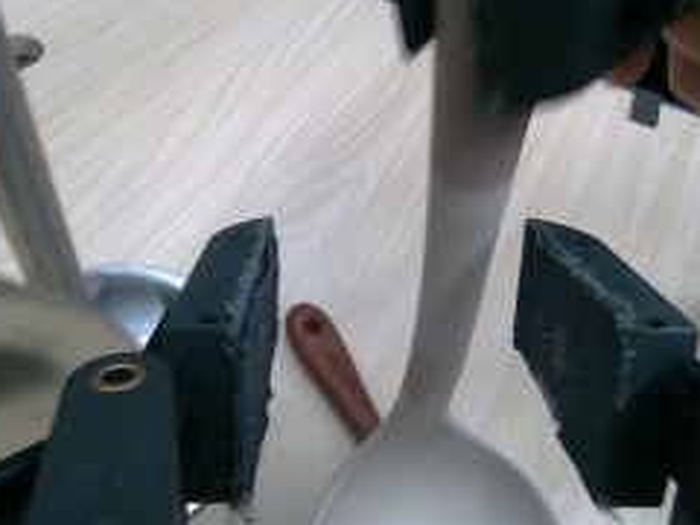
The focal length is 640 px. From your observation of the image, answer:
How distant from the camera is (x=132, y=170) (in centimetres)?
39.6

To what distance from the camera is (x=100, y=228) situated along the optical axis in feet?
1.193

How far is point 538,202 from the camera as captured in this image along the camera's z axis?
41.7 cm

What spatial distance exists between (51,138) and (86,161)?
3.3 centimetres

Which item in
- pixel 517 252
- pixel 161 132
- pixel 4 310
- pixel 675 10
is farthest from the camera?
pixel 161 132

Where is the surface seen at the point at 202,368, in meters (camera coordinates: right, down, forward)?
(-0.017, 0.012, 0.075)

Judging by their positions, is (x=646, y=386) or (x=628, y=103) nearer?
(x=646, y=386)

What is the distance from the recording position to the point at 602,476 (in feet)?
0.272

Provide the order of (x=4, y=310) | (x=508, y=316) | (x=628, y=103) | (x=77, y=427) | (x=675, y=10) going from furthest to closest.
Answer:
1. (x=628, y=103)
2. (x=508, y=316)
3. (x=4, y=310)
4. (x=675, y=10)
5. (x=77, y=427)

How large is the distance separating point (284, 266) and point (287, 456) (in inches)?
4.32

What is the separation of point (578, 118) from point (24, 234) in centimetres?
40.8

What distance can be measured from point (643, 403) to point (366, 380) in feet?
0.814

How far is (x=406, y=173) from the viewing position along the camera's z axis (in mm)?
421

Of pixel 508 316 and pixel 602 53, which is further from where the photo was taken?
pixel 508 316

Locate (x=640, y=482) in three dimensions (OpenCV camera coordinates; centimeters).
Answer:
(3.7, 2.8, 8.2)

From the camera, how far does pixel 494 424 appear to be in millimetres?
314

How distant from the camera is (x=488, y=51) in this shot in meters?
0.077

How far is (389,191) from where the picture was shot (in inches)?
16.14

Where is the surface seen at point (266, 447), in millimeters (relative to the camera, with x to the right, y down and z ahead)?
(-38, 85, 294)

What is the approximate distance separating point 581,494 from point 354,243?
0.581ft

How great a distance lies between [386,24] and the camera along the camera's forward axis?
534mm

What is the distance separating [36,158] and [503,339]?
0.820 ft

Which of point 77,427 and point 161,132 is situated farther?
point 161,132
